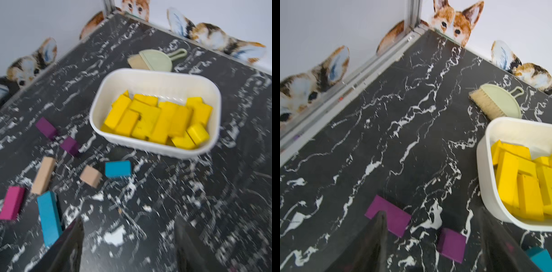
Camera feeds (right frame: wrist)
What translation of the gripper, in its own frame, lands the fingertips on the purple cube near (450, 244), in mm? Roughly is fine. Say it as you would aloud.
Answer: Twenty-two millimetres to the right, one hundred twenty-four millimetres down, fifty-three millimetres forward.
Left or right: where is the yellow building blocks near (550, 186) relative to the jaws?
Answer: Right.
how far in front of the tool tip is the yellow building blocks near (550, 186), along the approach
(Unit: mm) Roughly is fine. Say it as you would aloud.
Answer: One hundred twenty-two millimetres.
